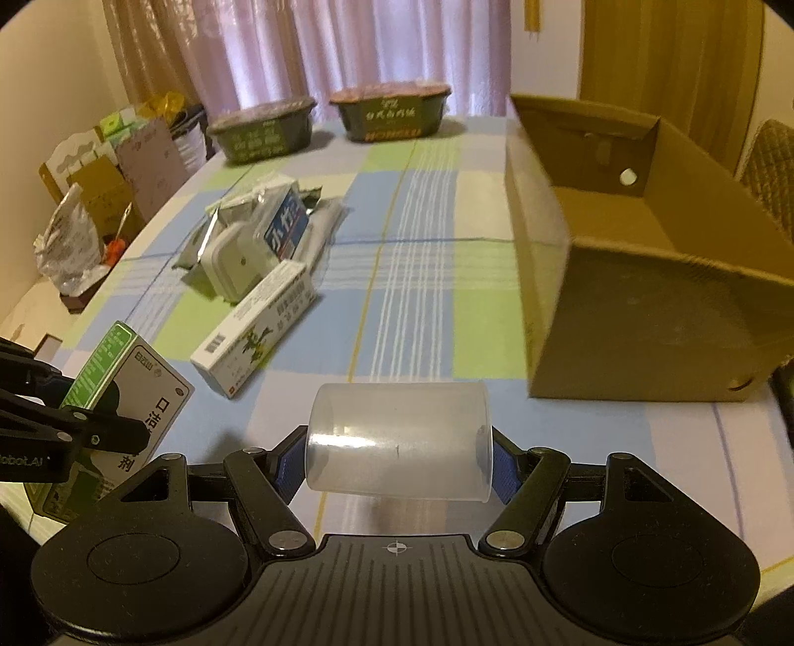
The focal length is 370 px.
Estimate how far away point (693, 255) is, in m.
0.30
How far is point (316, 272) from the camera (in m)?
0.36
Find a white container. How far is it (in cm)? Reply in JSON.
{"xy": [395, 440], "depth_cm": 12.3}
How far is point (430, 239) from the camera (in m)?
0.38
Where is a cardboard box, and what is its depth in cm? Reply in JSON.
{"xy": [657, 285], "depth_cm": 15.6}
